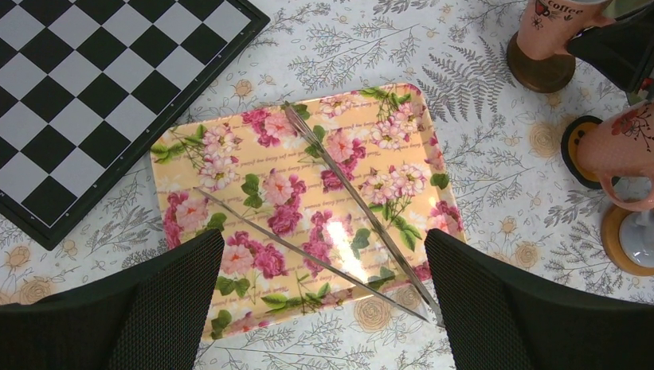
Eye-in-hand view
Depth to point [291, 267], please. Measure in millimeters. Point [291, 267] sits about 349 mm away.
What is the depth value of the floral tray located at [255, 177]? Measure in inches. Somewhere near 14 in.
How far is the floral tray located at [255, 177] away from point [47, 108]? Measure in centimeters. Roughly 21 cm in a straight line.
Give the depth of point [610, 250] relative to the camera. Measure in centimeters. About 39 cm from the camera.
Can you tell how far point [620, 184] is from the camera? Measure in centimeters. Roughly 41 cm.
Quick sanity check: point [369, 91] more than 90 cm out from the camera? no
